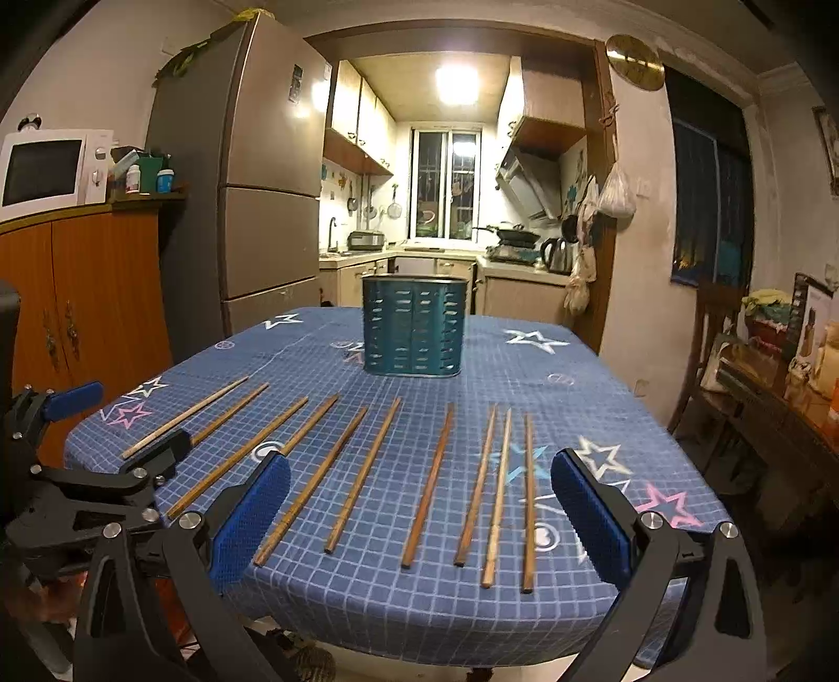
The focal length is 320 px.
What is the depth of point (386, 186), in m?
3.216
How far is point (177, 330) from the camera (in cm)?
92.6
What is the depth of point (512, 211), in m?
3.020
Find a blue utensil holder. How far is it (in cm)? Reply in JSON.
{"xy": [415, 316], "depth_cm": 44.5}
